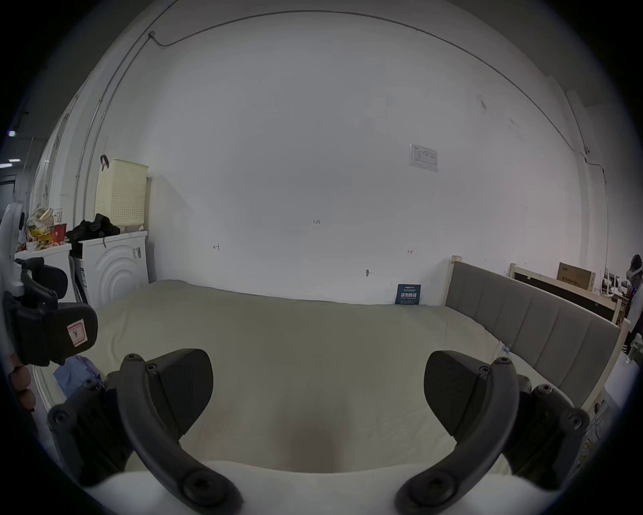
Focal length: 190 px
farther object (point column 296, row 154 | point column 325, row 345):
point column 296, row 154
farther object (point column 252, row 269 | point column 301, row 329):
point column 252, row 269
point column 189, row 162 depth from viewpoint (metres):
1.02
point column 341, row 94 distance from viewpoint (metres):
0.95
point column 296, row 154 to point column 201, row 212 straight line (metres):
0.73
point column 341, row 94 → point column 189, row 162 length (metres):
1.15
